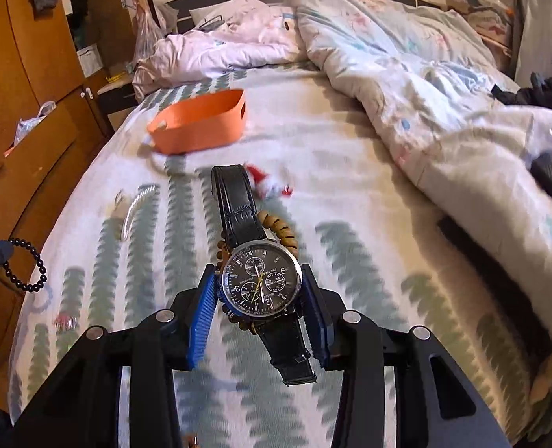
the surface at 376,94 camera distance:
393 millimeters
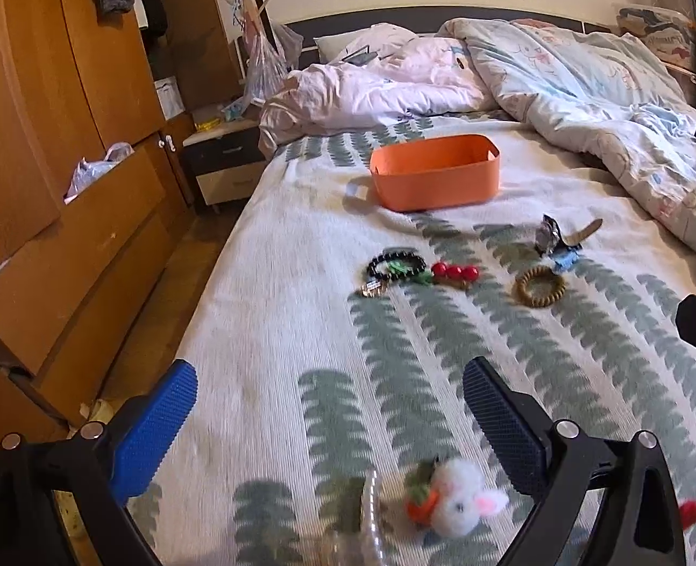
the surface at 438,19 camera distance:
1220 millimeters
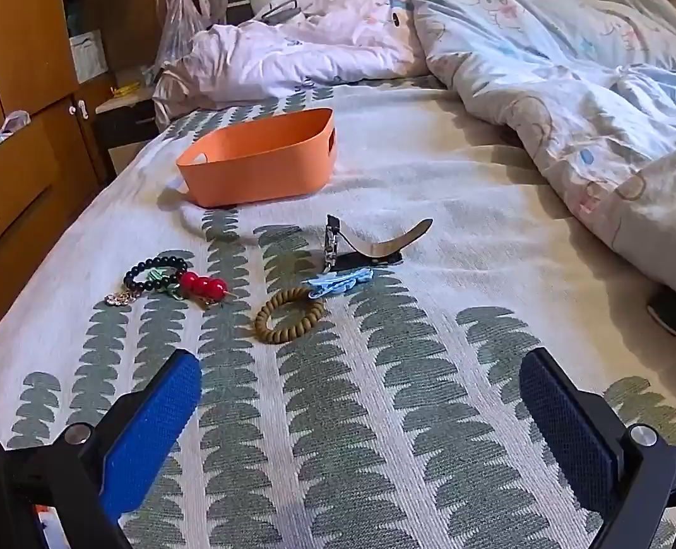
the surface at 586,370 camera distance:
219 millimeters
